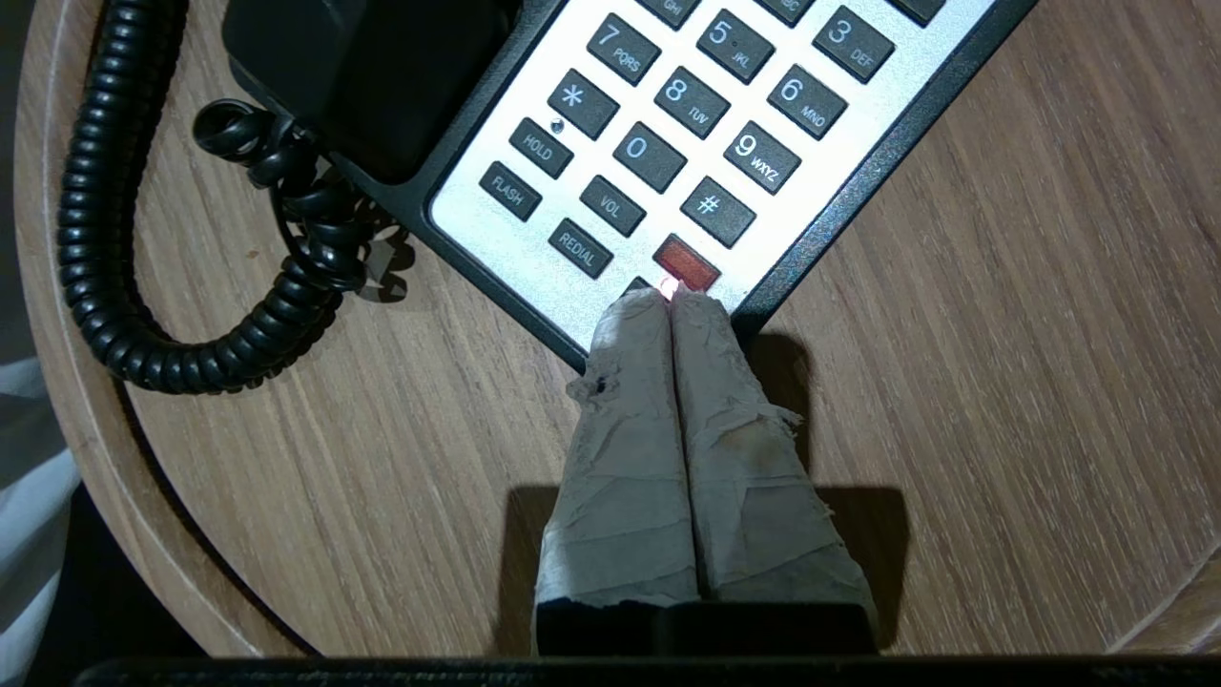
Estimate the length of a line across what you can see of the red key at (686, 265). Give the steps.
True size ≈ 1.5 cm
Edge pixels: (661, 244), (711, 286)
Size in pixels = √((711 - 661)² + (286 - 244)²) = 65 px
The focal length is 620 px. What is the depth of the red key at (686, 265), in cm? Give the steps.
Distance from the camera = focal length · true size / size in pixels = 620 · 1.5 / 65 = 14.3 cm
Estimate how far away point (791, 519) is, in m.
0.08
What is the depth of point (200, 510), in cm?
19.3
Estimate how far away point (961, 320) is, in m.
0.17
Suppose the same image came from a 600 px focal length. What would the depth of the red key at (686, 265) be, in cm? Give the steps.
Distance from the camera = focal length · true size / size in pixels = 600 · 1.5 / 65 = 13.8 cm
